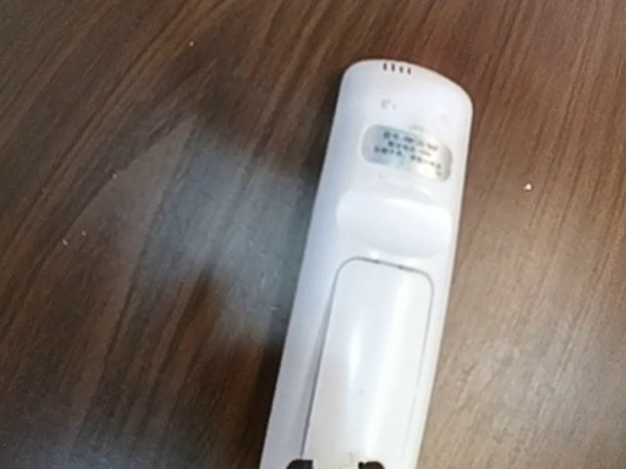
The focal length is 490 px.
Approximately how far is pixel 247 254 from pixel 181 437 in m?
0.061

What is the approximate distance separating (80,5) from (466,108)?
0.147 metres

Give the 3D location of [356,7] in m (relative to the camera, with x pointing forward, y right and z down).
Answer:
(0.170, 0.016, -0.086)

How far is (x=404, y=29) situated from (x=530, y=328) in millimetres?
119

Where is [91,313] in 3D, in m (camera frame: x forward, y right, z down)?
(0.140, -0.069, 0.025)

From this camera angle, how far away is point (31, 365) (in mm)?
134

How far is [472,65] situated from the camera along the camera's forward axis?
17.1cm

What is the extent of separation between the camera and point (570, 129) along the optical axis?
0.566ft

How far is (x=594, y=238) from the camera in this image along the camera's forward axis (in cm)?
16.5

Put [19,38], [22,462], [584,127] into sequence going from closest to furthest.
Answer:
[22,462], [19,38], [584,127]

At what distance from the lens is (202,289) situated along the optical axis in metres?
0.145

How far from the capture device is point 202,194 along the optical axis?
5.92 inches

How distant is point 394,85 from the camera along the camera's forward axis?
14.2 centimetres

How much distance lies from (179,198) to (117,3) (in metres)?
0.082

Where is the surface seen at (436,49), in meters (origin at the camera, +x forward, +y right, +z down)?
(0.171, 0.046, -0.070)

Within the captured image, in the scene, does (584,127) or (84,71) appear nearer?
(84,71)

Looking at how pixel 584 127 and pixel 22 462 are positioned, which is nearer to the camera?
pixel 22 462

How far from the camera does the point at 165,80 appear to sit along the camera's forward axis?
0.155 metres

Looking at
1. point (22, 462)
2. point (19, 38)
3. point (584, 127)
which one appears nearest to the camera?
point (22, 462)

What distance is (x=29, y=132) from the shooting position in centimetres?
14.6

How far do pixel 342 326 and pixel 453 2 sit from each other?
0.137 metres

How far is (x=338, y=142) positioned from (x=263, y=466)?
98 mm

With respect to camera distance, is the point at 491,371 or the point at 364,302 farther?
the point at 491,371
